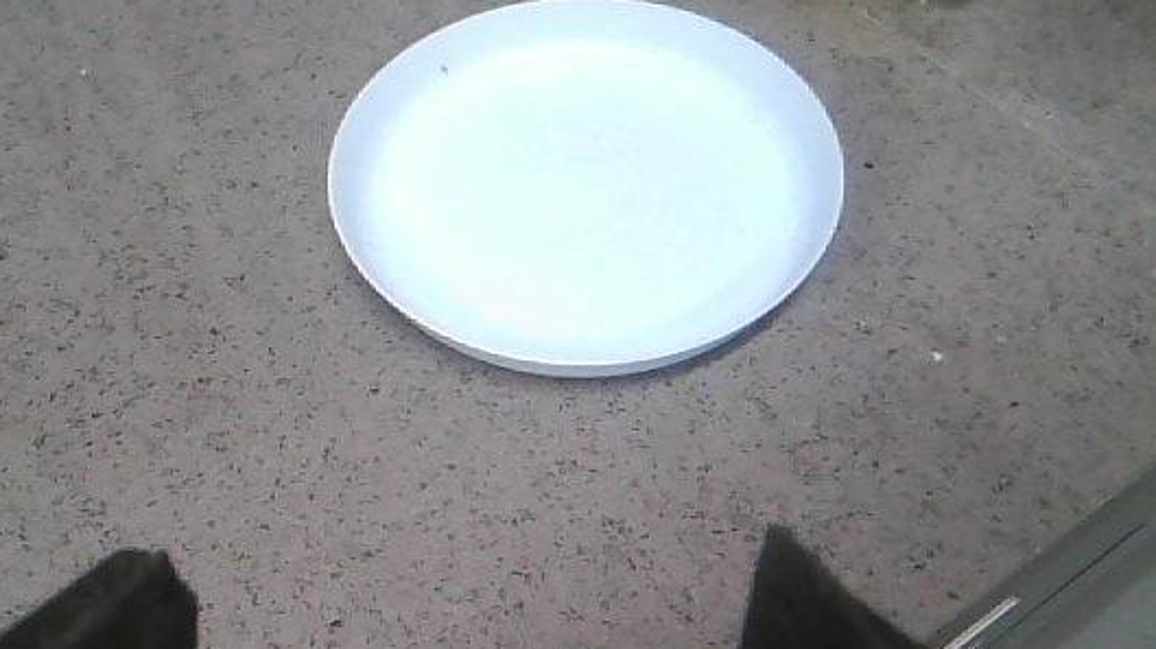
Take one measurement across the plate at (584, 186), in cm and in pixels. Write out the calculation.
Real size ≈ 18.2 cm
Edges: (328, 189), (844, 189)
Size in the image = 844 - 328 = 516 px
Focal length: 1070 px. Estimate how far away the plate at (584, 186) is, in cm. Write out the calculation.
Distance = focal length × real size / size in the image = 1070 × 18.2 / 516 = 37.7 cm
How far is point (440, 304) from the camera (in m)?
0.366
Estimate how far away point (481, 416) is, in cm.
34.9
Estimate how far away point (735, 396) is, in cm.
34.8
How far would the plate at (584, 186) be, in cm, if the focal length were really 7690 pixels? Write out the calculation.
Distance = focal length × real size / size in the image = 7690 × 18.2 / 516 = 271.2 cm
